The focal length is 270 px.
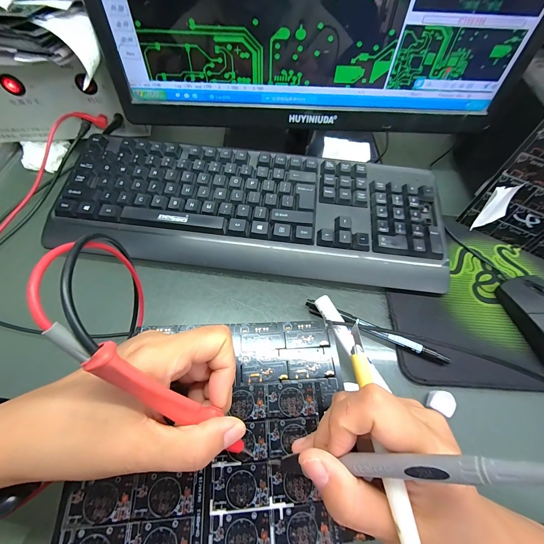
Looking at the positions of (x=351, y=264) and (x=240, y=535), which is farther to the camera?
(x=351, y=264)

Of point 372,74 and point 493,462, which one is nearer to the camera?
point 493,462

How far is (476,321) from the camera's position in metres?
0.280

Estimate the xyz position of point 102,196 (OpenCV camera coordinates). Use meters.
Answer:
(-0.190, -0.085, 0.299)

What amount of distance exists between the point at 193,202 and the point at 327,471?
0.887ft

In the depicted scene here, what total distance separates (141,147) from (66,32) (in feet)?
0.365

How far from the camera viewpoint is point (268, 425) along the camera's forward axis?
190 mm

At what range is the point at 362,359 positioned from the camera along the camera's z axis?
0.156m

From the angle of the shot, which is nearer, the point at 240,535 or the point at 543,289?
the point at 240,535

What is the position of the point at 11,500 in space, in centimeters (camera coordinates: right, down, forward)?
(-13.4, 11.8, 13.7)

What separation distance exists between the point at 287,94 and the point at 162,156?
0.164 m

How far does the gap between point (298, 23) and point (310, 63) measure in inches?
1.37

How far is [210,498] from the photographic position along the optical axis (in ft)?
0.549

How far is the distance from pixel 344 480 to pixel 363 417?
3.2 centimetres

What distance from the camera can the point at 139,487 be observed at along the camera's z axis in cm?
16.6

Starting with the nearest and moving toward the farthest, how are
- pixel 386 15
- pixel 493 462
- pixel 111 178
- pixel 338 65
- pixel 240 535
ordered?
pixel 493 462 → pixel 240 535 → pixel 386 15 → pixel 338 65 → pixel 111 178

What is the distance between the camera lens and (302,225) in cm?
29.1

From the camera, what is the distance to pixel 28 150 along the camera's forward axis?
0.368 meters

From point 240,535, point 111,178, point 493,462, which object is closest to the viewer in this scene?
point 493,462

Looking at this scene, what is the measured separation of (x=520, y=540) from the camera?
0.486 ft

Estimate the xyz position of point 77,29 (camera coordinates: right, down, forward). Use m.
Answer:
(-0.191, -0.238, 0.262)

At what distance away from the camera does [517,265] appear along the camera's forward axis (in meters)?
0.316

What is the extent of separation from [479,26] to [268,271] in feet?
1.027
